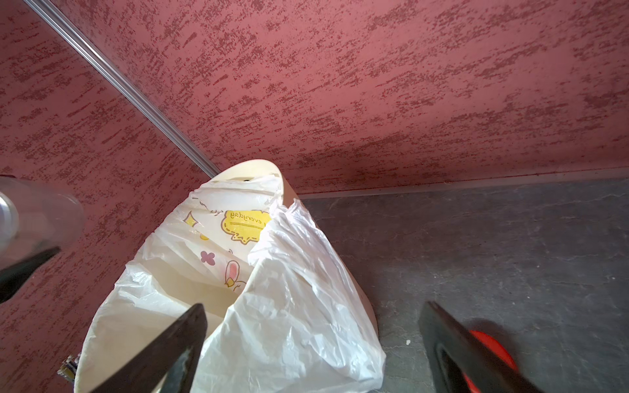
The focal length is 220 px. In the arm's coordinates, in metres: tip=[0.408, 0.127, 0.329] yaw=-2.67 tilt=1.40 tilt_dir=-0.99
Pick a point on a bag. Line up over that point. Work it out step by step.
Bag: pixel (291, 339)
Spot straight below the gripper: (376, 370)
Error right in the picture ≈ -0.055 m
Error up in the picture ≈ 0.021 m
Picture right, in the arm's axes = (cos(yaw), sin(yaw)) = (cos(-2.67), sin(-2.67)) = (-0.891, -0.454)
Picture up, in the arm's axes = (-sin(yaw), cos(yaw)) = (0.454, -0.891)
Move = error right × picture right + error up × picture up = -0.055 × (-0.891, -0.454) + 0.021 × (0.454, -0.891) = (0.059, 0.006) m
Target = tip + move = (0.408, 0.127) + (0.059, 0.006) = (0.467, 0.133) m
Distance to move = √(0.059² + 0.006²) = 0.059 m
Lined up to begin with (within 0.02 m)? 0.059 ≥ 0.02, so no
